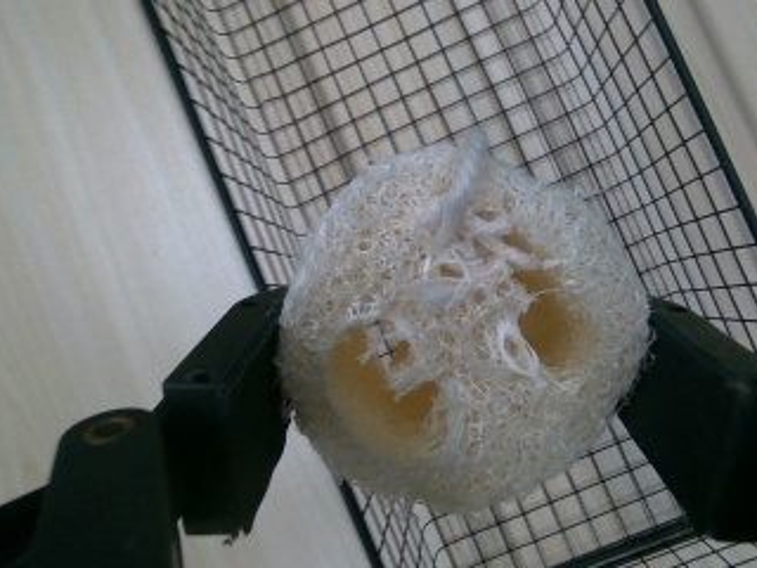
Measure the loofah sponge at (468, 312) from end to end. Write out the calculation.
Physical size ≈ 5.1 cm
Endpoints: (362, 483), (545, 190)
Size in the image = √((545 - 362)² + (483 - 190)²) = 345 px
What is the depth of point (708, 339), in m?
0.08
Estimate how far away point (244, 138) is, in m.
0.24
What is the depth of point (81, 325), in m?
0.25
